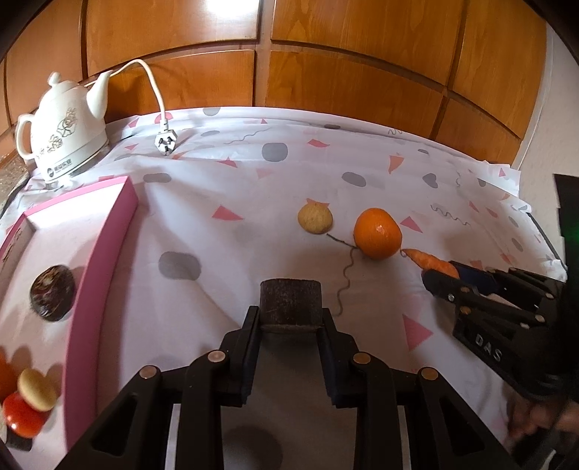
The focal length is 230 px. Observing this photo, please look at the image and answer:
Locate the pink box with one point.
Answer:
[99,276]

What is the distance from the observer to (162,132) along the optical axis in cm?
25.9

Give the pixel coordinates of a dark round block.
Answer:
(290, 301)

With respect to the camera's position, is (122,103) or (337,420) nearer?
(337,420)

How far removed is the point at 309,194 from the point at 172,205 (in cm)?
12.8

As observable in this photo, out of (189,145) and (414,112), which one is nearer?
(189,145)

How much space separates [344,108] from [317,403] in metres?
0.44

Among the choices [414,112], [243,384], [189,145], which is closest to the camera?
[243,384]

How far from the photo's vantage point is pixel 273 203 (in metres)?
0.20

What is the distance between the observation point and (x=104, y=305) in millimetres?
105

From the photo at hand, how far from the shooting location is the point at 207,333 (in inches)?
4.32

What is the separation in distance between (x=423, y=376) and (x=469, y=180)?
37.8 cm

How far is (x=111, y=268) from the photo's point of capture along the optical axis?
4.82 inches

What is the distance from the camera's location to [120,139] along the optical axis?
31.7cm

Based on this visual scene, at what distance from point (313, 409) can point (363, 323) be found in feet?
0.20

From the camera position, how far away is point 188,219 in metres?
0.17

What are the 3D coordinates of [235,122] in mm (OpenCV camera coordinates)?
(-89, -191, 345)

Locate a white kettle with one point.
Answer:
[64,131]

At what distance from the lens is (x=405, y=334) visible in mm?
124

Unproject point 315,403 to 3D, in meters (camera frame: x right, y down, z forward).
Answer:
(0.013, 0.082, 0.089)
